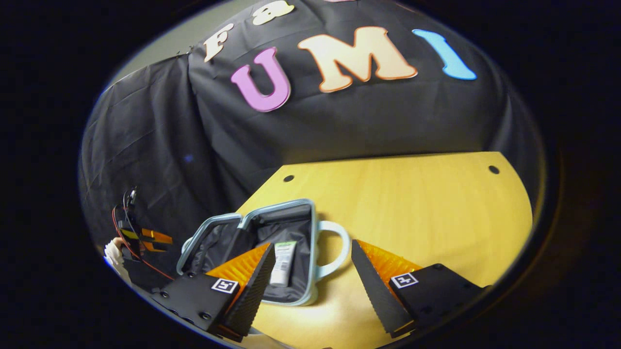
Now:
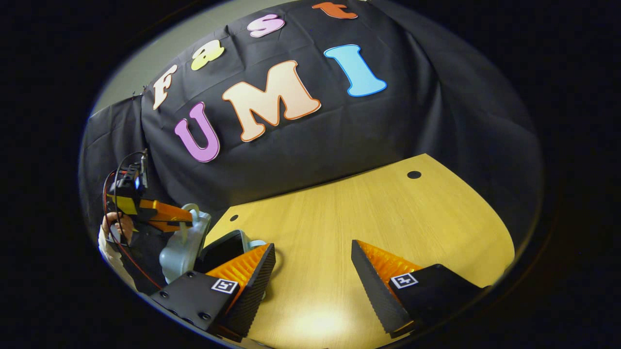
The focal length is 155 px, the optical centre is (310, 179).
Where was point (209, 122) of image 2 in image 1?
[280, 68]
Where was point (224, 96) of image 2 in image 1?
[300, 44]
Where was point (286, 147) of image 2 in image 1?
[373, 107]
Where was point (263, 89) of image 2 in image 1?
[350, 44]
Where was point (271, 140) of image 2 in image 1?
[356, 95]
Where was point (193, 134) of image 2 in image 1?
[256, 81]
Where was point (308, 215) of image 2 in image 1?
[390, 188]
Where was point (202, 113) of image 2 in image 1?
[272, 58]
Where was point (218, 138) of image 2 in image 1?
[290, 84]
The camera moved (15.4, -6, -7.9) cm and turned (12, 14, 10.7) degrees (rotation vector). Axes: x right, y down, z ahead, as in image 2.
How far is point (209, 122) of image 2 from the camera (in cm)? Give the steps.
Same point in image 1: (280, 68)
Lens distortion: too large to triangulate
Estimated depth ≈ 57.7 cm
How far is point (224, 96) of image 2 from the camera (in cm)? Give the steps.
Same point in image 1: (300, 44)
Lens distortion: too large to triangulate
Estimated depth ≈ 53.0 cm
